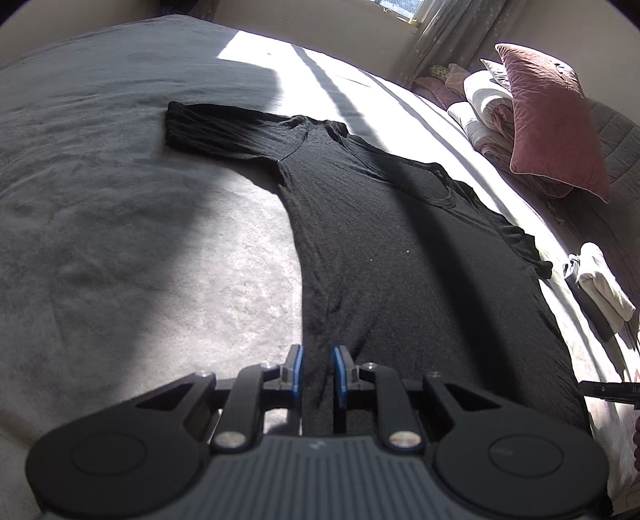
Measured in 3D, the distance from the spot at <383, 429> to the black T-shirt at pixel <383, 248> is 20.0 centimetres.
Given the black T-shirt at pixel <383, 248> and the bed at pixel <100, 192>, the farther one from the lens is the black T-shirt.
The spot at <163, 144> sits 23.3 centimetres from the camera.
